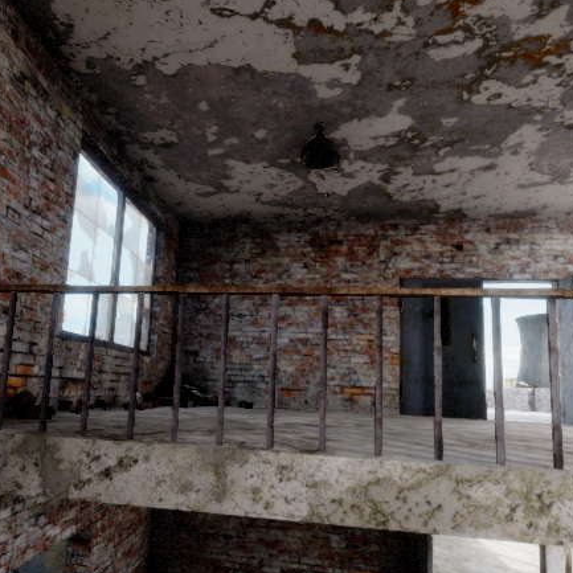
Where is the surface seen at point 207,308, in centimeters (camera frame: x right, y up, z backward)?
(-140, -41, -726)

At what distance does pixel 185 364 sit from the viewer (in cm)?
704

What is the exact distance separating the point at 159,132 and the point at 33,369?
3.05 meters

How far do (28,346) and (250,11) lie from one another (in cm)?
326

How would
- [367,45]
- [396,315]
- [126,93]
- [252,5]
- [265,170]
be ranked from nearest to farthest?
[252,5], [367,45], [126,93], [265,170], [396,315]

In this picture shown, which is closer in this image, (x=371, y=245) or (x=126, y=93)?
(x=126, y=93)

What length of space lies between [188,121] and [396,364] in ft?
15.3

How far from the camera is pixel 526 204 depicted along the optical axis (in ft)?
22.6

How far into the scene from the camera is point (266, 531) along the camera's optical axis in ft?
19.9

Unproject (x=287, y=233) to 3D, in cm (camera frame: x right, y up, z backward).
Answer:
(-1, 88, -752)

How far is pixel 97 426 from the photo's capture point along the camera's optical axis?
101 inches

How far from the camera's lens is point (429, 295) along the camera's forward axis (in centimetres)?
218

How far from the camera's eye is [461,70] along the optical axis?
166 inches

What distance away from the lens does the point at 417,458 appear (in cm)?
202

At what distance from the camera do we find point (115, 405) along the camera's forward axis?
16.3ft

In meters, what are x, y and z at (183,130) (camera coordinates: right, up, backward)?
(-1.21, 1.77, -5.00)

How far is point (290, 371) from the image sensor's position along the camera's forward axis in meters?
6.93

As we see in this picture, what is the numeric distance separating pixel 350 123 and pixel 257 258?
3.05 meters

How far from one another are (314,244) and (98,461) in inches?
231

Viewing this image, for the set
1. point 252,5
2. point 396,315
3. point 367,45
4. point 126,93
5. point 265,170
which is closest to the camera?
point 252,5

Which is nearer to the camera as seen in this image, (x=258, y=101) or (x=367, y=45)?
(x=367, y=45)

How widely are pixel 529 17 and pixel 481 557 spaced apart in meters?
11.2
